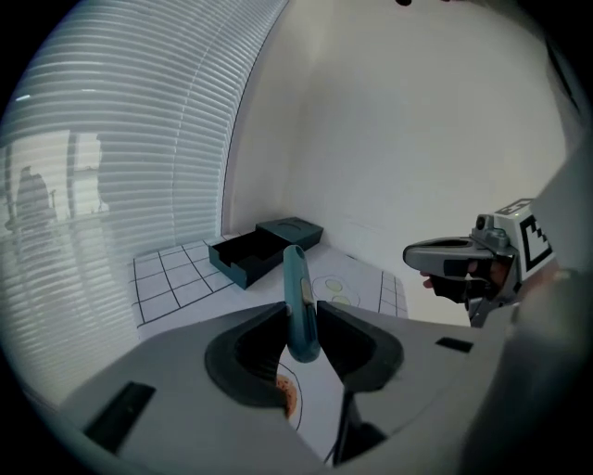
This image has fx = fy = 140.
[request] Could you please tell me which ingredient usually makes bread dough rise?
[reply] Yeast
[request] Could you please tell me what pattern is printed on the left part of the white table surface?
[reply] A grid of black lines
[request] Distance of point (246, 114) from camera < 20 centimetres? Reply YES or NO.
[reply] NO.
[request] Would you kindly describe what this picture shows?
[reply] A wrist or hand-held gripper camera looks past dark gripper fingers and a teal elongated object toward a white work surface with a dark open box, beside window blinds and another gripper device on the right.
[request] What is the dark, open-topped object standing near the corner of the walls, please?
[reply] A box
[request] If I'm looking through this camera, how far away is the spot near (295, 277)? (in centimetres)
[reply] 11.6 centimetres.
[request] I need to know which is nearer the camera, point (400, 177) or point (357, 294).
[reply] Point (357, 294).
